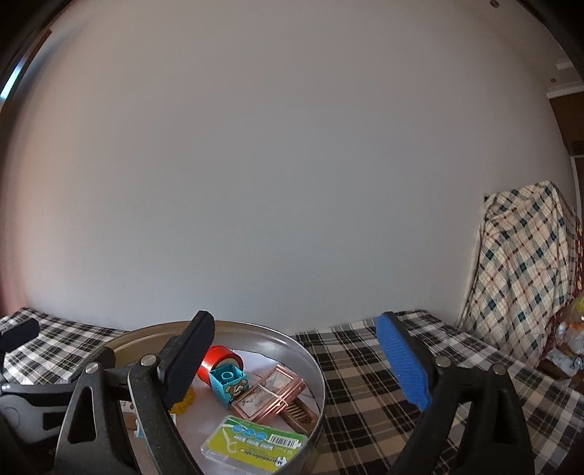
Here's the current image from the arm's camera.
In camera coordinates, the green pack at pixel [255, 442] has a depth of 5 inches.
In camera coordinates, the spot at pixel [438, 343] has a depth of 12 inches.
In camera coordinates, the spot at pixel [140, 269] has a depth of 14 inches.
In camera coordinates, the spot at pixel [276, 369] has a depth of 9 inches.
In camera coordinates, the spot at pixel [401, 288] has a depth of 17 inches.
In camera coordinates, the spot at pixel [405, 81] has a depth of 14 inches.
